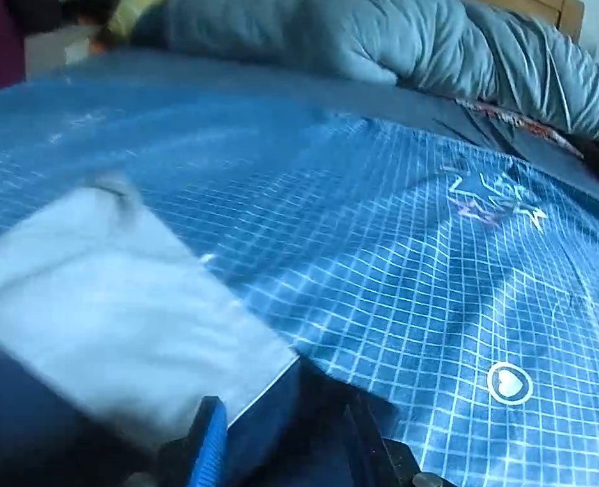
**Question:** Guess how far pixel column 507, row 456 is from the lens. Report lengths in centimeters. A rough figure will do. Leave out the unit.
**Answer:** 19

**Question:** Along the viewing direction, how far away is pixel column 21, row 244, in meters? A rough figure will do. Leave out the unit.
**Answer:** 0.22

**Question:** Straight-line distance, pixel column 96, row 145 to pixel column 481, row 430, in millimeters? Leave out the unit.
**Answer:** 505

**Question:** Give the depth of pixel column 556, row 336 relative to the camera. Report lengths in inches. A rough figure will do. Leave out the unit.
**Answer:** 11

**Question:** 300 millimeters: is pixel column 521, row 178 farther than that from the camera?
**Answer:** Yes.

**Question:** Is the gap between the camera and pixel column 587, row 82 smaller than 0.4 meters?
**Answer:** No.

